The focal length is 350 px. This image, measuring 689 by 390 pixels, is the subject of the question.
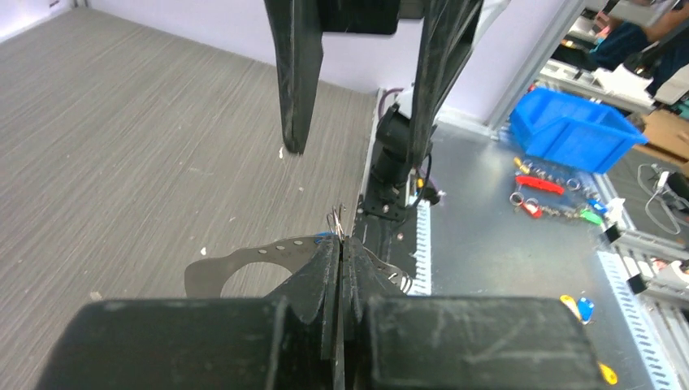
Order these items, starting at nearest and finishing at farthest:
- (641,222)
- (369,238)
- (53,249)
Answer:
(53,249), (369,238), (641,222)

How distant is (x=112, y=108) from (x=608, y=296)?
0.907 m

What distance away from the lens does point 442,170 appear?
70.8 cm

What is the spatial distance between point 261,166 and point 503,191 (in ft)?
1.574

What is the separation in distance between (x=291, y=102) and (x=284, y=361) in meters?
0.109

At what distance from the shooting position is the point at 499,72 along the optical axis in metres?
0.787

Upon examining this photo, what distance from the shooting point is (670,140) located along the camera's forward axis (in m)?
3.289

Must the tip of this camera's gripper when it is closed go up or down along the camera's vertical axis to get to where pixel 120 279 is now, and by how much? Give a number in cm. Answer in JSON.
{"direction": "down", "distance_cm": 8.0}

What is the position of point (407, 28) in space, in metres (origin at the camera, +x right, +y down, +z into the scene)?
(0.135, -0.360, 0.746)

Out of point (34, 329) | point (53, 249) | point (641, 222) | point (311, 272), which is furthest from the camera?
point (641, 222)

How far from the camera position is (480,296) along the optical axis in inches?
20.63

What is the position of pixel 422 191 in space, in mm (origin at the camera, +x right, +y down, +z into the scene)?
(131, -10, 589)

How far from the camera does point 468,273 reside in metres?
0.547

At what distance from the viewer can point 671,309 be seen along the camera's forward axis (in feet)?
1.979

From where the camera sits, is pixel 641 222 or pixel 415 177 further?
pixel 641 222

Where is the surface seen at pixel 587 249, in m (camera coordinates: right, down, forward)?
(0.458, 0.097, 0.654)

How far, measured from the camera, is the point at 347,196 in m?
0.596

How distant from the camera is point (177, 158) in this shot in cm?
56.2

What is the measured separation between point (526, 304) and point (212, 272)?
17.95 inches

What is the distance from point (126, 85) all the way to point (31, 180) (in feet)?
0.841

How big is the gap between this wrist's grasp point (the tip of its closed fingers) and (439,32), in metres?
0.087

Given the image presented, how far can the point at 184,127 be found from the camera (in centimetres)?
61.3

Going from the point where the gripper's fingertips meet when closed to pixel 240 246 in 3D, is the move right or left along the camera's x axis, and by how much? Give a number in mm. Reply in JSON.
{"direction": "left", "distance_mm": 141}

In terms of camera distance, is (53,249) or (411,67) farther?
(411,67)

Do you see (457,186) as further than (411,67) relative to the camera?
No

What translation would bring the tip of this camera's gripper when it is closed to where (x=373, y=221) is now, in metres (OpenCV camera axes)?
(0.050, 0.021, 0.423)

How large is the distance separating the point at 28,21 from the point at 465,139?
0.955m
